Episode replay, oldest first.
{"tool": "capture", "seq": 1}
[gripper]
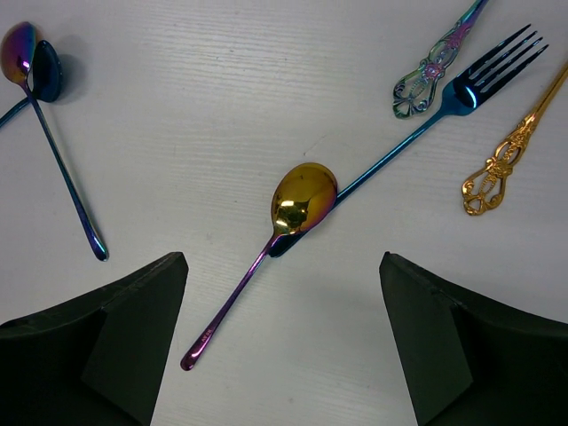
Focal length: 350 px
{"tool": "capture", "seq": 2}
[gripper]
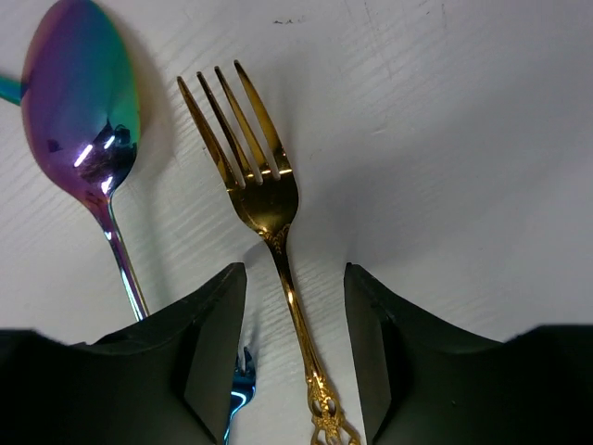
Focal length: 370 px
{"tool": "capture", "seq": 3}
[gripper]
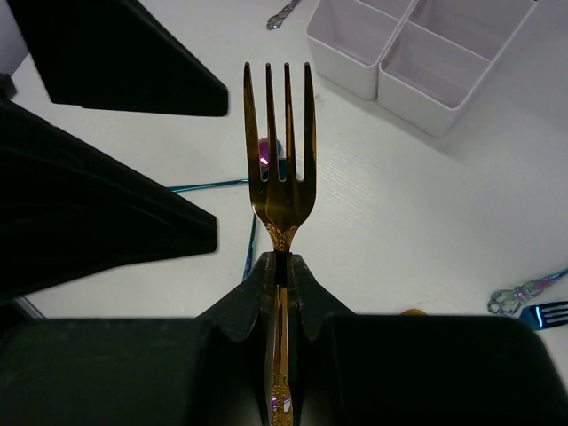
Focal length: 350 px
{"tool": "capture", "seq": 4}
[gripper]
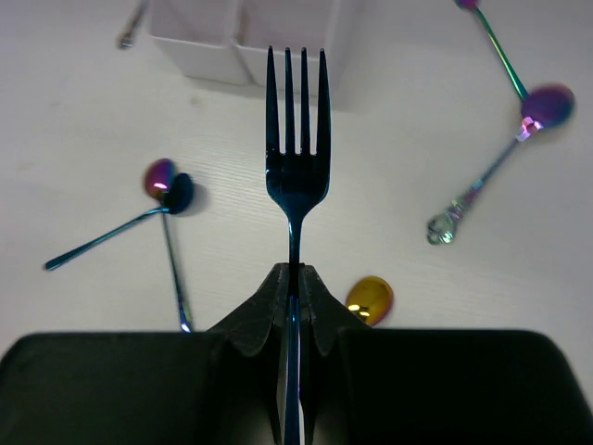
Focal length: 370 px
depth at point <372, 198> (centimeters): 36.3
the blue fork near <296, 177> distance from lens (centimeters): 13.5
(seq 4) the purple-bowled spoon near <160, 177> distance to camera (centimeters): 39.2
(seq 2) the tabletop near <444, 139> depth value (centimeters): 13.2
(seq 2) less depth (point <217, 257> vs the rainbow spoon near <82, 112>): rainbow spoon near <82, 112>
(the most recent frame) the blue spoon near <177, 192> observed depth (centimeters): 38.1
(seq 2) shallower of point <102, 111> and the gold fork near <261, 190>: point <102, 111>
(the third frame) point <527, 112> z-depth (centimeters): 38.6
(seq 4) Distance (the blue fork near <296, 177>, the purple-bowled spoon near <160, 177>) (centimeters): 29.6
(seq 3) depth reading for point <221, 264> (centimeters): 42.5
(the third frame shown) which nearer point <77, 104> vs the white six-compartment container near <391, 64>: point <77, 104>
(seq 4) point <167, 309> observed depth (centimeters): 38.1
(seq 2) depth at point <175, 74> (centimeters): 12.9
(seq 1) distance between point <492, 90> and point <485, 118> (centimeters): 1.7
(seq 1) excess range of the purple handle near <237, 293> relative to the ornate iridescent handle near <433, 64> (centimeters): 5.4
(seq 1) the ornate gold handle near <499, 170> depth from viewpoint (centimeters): 22.1
